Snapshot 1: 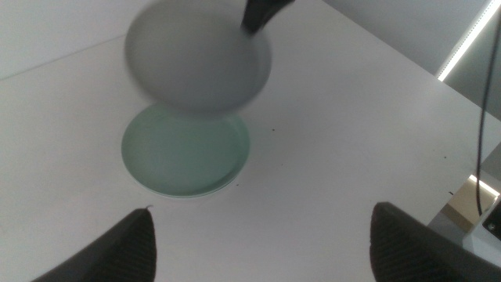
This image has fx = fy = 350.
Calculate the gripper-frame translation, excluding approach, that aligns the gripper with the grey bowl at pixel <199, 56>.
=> Needs 2.5 in left and 0.4 in up to point at the grey bowl at pixel <199, 56>.
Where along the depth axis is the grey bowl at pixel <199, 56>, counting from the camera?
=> Its depth is about 16.4 in.
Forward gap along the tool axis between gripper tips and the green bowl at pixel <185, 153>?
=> 15.3 in in the pointing direction.
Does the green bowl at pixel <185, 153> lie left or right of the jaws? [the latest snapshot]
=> The green bowl at pixel <185, 153>? left.
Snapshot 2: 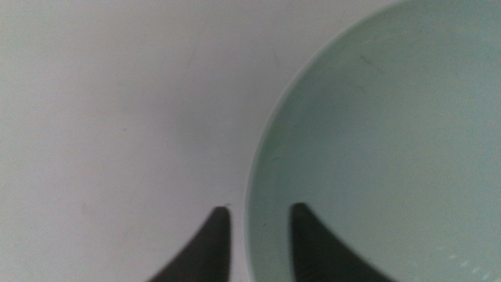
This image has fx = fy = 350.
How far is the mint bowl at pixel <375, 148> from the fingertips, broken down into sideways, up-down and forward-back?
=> Should be 2.2 in right, 0.2 in up and 2.2 in forward.
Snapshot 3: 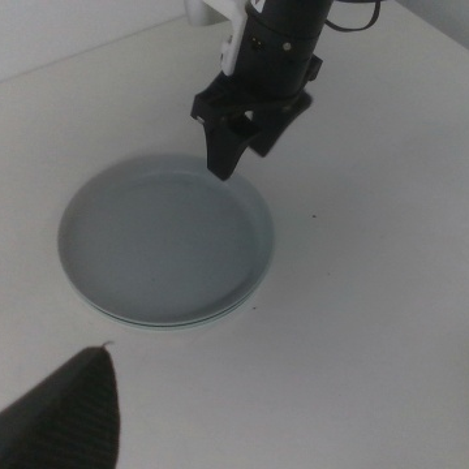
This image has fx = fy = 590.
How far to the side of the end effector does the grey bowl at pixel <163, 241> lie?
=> 4.2 in left or so.
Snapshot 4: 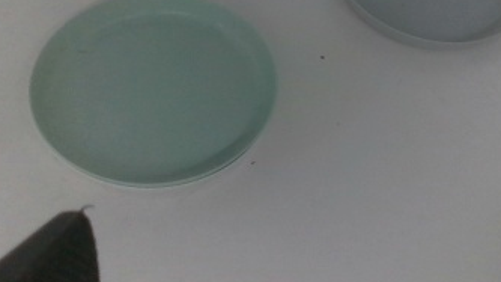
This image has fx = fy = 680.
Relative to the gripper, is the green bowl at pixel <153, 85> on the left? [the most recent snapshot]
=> yes
